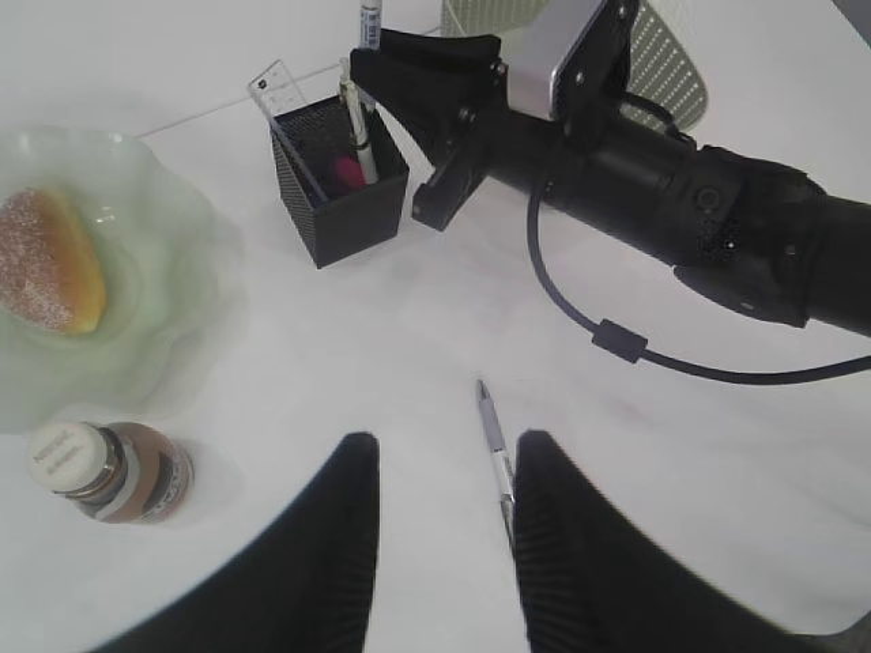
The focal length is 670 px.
Tell me the sideways distance I'd have to cover to line up with the pen holder at column 340, row 225. I need it in millimetres. -> 73 left
How far forward of the tool tip is the pen holder at column 340, row 225, along the tool axis? I need it in millimetres. Leave out the unit. -> 362
